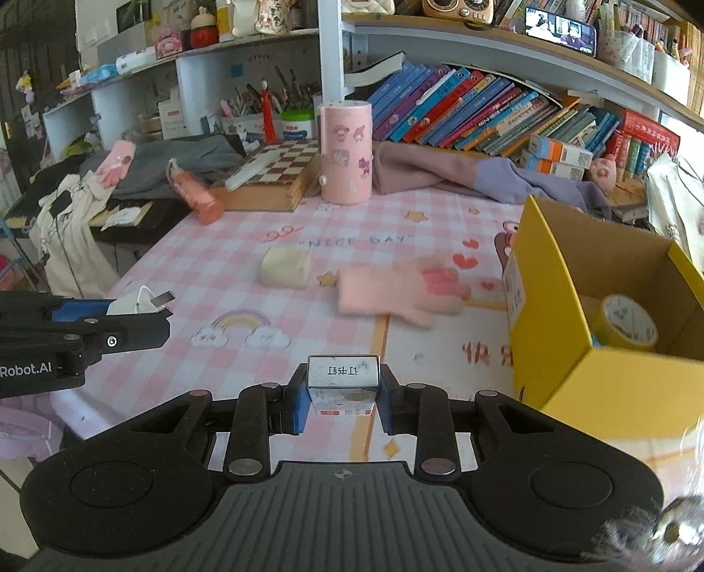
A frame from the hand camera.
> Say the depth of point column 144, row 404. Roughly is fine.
Somewhere near 10 inches.
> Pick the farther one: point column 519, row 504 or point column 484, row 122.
Probably point column 484, row 122.
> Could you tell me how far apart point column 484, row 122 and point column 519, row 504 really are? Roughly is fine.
Around 29 inches.
